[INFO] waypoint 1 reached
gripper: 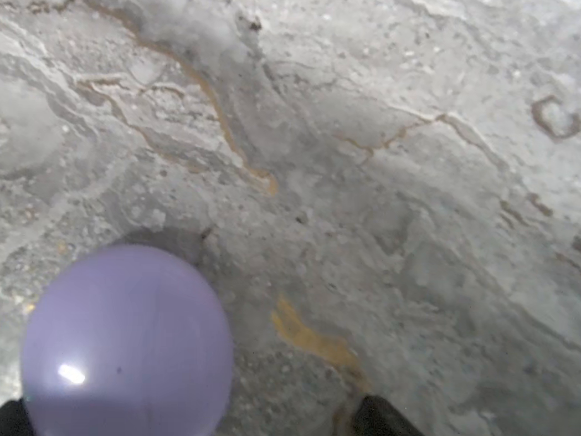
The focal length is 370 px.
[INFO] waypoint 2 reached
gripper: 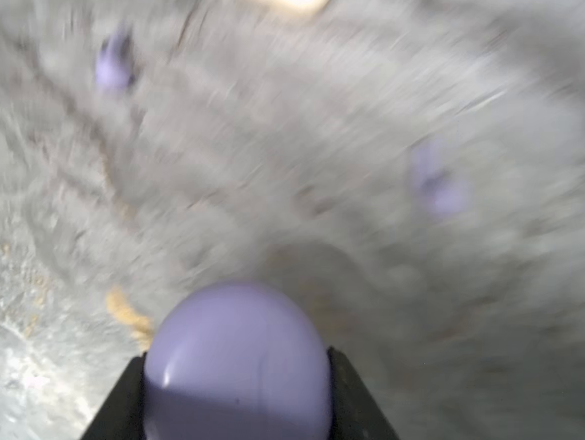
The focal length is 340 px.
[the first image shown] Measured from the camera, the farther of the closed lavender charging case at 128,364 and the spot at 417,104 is the spot at 417,104.
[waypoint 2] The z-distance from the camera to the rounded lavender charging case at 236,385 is 8.1cm.
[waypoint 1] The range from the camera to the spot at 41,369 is 6.9cm.
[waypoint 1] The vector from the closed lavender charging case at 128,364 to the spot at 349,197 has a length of 7.1cm.
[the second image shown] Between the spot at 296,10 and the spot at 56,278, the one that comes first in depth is the spot at 56,278.
